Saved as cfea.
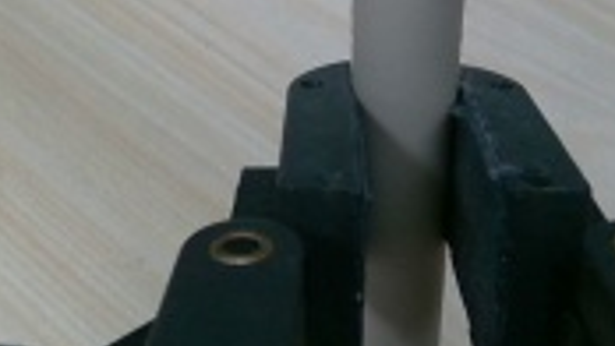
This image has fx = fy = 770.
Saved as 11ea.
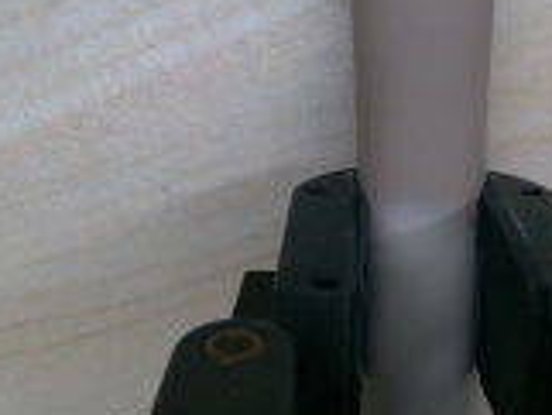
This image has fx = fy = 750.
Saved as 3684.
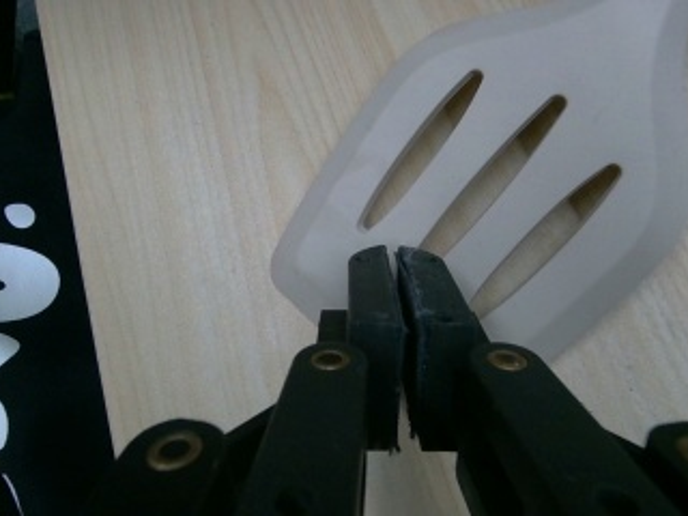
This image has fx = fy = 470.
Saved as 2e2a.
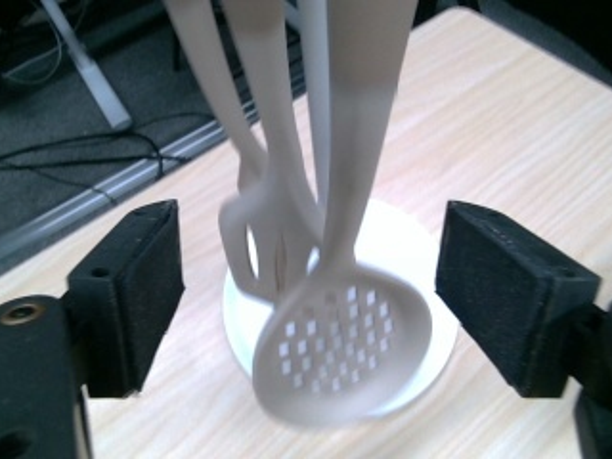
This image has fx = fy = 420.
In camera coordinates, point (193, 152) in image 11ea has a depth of 11 centimeters.
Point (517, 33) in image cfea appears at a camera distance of 22 centimeters.
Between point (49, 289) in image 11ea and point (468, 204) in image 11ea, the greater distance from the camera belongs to point (49, 289) in image 11ea.
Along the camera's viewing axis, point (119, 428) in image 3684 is 12 centimeters out.
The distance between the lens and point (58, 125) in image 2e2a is 140 centimeters.
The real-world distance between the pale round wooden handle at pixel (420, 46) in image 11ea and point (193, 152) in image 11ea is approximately 4 centimeters.
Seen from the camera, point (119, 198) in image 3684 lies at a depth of 14 centimeters.
